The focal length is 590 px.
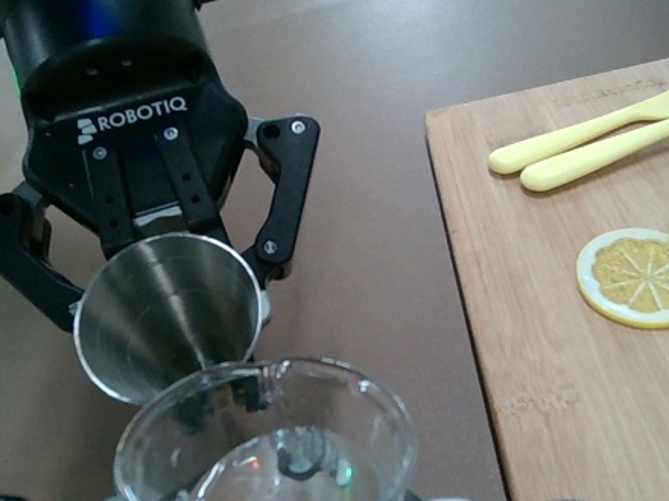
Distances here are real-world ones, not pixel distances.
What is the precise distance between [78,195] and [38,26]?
62mm

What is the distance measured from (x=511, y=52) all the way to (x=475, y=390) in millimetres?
315

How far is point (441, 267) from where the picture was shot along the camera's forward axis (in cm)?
33.0

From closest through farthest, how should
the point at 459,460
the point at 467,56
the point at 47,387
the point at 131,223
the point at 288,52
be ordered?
1. the point at 131,223
2. the point at 459,460
3. the point at 47,387
4. the point at 467,56
5. the point at 288,52

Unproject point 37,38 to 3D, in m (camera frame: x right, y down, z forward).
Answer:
(-0.107, -0.076, 0.211)

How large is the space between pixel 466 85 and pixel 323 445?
1.244 feet

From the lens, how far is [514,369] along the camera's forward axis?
254 millimetres

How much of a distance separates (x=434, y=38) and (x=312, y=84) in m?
0.117

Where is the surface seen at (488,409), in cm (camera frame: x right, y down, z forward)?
(6.8, 7.0, 25.6)

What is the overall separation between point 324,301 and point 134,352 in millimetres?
171

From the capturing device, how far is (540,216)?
315 millimetres

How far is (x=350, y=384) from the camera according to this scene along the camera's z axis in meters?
0.139

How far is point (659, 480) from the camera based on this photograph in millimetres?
209

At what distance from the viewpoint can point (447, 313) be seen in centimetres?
30.7

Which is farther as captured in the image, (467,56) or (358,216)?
(467,56)

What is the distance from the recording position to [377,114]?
45.9cm

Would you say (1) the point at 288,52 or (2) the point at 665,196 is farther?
(1) the point at 288,52

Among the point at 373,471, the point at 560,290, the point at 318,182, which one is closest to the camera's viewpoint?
the point at 373,471

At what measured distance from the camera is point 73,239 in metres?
0.447

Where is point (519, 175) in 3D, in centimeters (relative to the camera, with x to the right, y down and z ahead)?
(10.8, -4.4, 34.2)

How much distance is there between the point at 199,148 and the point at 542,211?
18.9 centimetres

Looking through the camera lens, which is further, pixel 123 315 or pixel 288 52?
pixel 288 52

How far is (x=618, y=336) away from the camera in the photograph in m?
0.253
